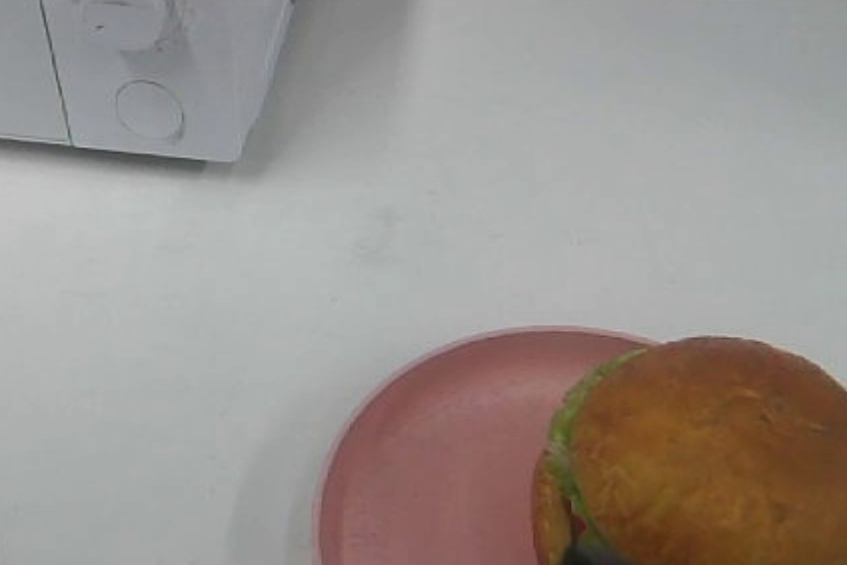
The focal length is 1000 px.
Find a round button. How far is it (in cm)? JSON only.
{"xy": [148, 108], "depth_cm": 49.9}
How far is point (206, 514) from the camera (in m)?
0.400
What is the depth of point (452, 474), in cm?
40.1
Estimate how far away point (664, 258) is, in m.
0.488
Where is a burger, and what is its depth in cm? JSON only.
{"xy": [708, 454], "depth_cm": 28.4}
